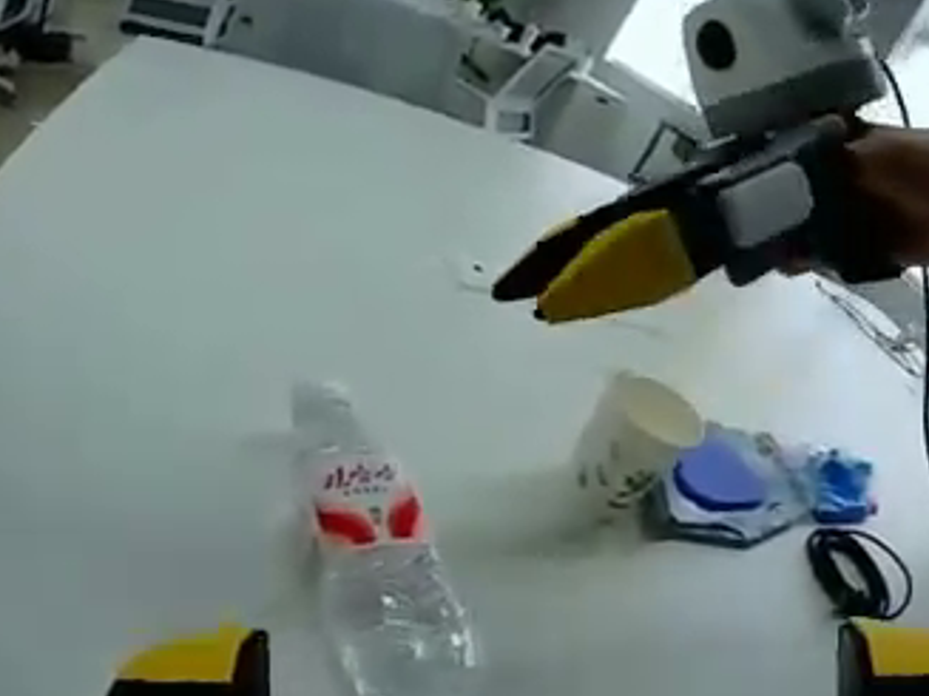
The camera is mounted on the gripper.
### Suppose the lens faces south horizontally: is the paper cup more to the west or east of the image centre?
West

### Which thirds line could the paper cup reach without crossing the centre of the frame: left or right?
Right

